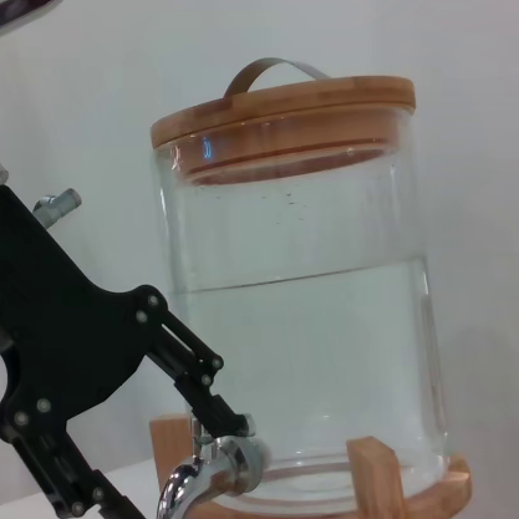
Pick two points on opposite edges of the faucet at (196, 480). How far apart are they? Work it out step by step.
True size ~ 6.2 cm
Edges: (160, 501), (263, 444)
Apparent size = sqrt((263 - 160)**2 + (501 - 444)**2) = 118 px
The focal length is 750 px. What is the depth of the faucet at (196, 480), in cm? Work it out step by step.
Distance = focal length * true size / apparent size = 750 * 6.2 / 118 = 39.4 cm
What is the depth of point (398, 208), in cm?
40.7
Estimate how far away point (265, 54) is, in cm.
67.7
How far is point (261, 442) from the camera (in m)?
0.406
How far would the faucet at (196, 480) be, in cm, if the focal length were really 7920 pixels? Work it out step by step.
Distance = focal length * true size / apparent size = 7920 * 6.2 / 118 = 416.1 cm
